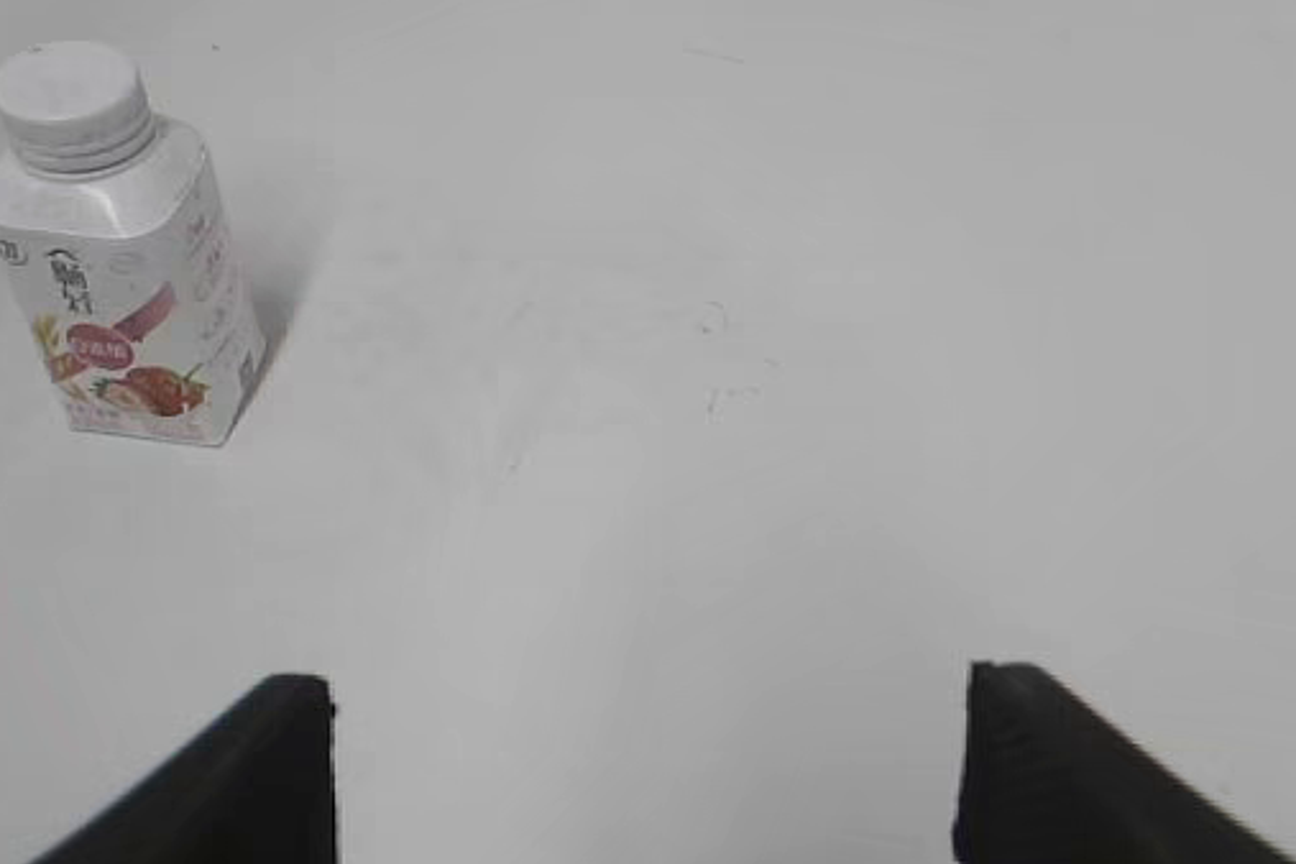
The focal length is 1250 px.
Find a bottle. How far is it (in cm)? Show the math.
Position in the image: (121, 279)
Edges: (52, 45), (169, 439)
Apparent size = sqrt((169 - 52)**2 + (439 - 45)**2) = 411 px
Physical size ~ 12.8 cm
Distance from the camera = focal length * physical size / apparent size = 1250 * 12.8 / 411 = 38.9 cm
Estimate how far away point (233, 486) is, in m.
0.425
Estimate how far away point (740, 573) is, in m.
0.414
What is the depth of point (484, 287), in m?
0.488
